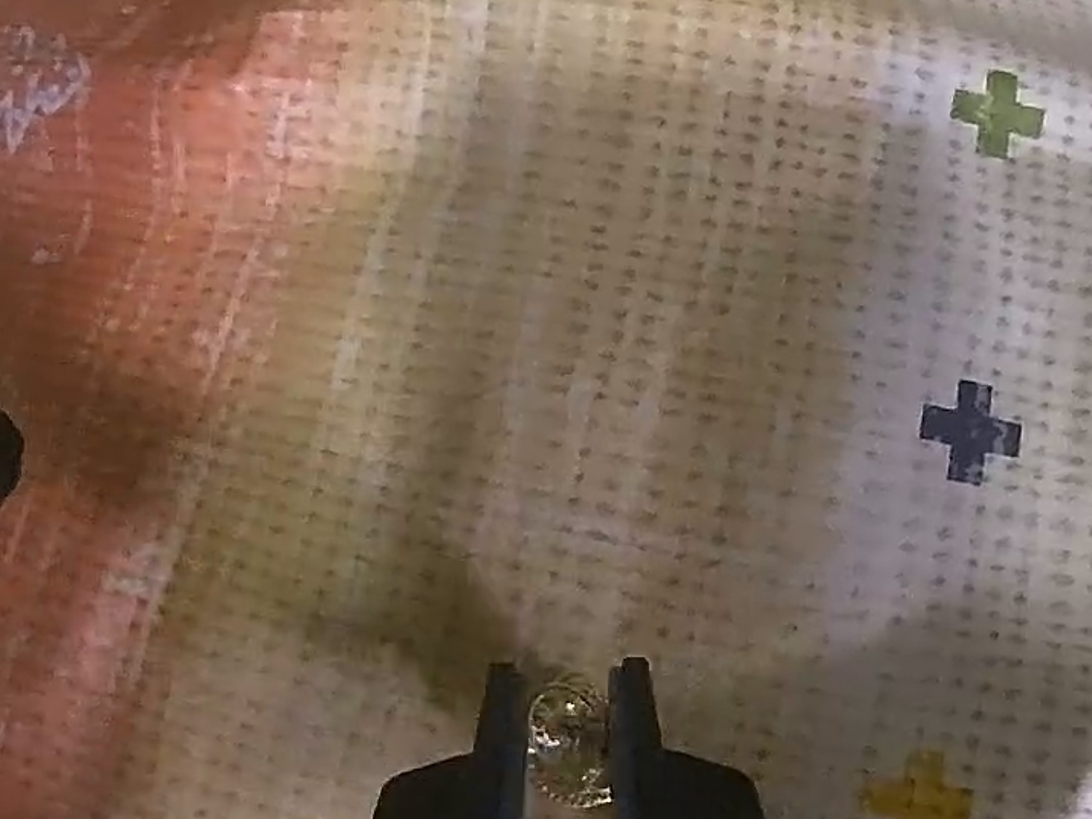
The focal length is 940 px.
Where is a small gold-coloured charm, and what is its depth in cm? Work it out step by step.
Location: (570, 711)
Endpoints: (564, 676), (572, 807)
Size in pixels = √((572 − 564)² + (807 − 676)²) = 131 px
Real size ≈ 1.9 cm
Distance from the camera = focal length × real size / size in pixels = 940 × 1.9 / 131 = 13.6 cm
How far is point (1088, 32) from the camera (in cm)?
15.4
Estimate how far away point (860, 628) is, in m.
0.128
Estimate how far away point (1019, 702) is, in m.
0.121
